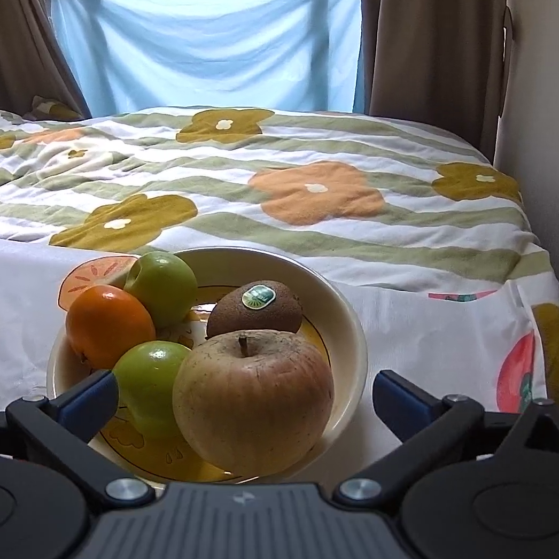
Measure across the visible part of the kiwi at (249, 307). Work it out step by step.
Real span ~ 5.7 cm
Endpoints: (212, 310), (299, 305)
Apparent span = sqrt((299 - 212)**2 + (310 - 305)**2) = 87 px
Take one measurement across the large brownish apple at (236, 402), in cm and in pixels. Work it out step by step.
Real span ~ 6.8 cm
Endpoints: (172, 402), (332, 402)
Apparent span = 332 - 172 = 160 px
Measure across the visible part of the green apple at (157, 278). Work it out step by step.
Real span ~ 5.1 cm
Endpoints: (139, 257), (186, 313)
Apparent span = sqrt((186 - 139)**2 + (313 - 257)**2) = 73 px
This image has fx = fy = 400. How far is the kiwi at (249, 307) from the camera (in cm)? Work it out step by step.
Distance = focal length * real span / apparent span = 400 * 5.7 / 87 = 26.2 cm
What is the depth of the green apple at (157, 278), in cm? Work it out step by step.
Distance = focal length * real span / apparent span = 400 * 5.1 / 73 = 27.9 cm
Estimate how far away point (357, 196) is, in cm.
78.5
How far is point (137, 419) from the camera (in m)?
0.20
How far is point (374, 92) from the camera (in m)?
1.22
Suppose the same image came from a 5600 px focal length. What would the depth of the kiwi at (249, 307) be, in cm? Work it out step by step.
Distance = focal length * real span / apparent span = 5600 * 5.7 / 87 = 366.9 cm
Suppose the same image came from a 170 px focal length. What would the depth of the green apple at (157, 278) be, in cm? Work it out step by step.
Distance = focal length * real span / apparent span = 170 * 5.1 / 73 = 11.9 cm
